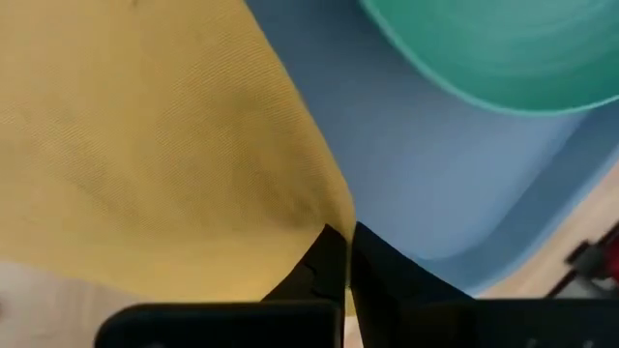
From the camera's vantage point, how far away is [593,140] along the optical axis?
18.9cm

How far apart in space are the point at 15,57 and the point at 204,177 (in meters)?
0.071

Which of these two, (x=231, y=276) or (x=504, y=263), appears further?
(x=504, y=263)

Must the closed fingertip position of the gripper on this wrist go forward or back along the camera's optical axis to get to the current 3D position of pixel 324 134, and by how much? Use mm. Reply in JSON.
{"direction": "forward", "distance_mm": 34}

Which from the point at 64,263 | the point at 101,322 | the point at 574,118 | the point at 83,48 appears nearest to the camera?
the point at 83,48

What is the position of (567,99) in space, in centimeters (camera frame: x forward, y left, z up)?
(14.8, -12.2, 3.8)

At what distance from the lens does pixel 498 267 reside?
0.208m

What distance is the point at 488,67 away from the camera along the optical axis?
14.6cm

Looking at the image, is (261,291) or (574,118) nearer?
(261,291)

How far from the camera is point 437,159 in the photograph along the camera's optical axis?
169 mm

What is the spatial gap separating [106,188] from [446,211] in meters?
0.177

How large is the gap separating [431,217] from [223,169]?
0.126m

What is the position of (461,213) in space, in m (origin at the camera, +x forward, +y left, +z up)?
(0.194, -0.093, -0.022)

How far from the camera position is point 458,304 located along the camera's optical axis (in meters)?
0.037

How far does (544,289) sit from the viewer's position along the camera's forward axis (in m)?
0.270

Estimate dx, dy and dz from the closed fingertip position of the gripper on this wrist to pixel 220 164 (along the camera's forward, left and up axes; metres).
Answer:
(0.022, 0.049, 0.024)

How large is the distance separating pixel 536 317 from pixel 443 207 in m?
0.161

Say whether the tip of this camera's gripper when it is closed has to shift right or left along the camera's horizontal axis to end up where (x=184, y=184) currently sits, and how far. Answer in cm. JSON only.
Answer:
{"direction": "left", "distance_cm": 6.4}

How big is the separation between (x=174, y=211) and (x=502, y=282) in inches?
9.73

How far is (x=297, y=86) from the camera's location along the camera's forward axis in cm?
13.0

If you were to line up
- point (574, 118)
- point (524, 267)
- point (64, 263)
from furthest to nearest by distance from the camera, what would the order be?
point (524, 267)
point (574, 118)
point (64, 263)

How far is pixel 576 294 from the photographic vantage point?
0.925 feet

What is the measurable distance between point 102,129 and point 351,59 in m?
0.101

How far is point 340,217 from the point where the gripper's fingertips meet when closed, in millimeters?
5

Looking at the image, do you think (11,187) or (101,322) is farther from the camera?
(101,322)

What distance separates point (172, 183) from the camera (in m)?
0.130

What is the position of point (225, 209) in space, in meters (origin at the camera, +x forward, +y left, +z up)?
(0.140, 0.039, -0.014)
